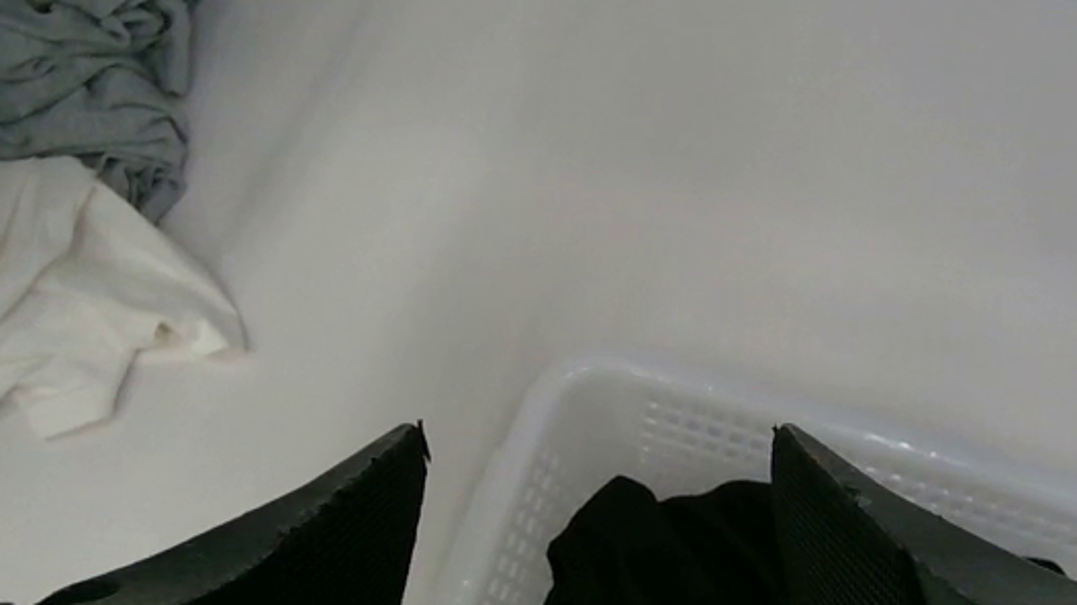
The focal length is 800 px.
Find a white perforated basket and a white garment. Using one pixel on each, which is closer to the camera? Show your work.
White perforated basket: at (675, 428), depth ≈ 38.7 cm
White garment: at (74, 285), depth ≈ 47.6 cm
Comparison: 38.7 < 47.6
Closer: white perforated basket
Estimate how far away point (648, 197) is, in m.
0.53
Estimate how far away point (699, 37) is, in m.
0.59
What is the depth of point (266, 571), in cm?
8.2
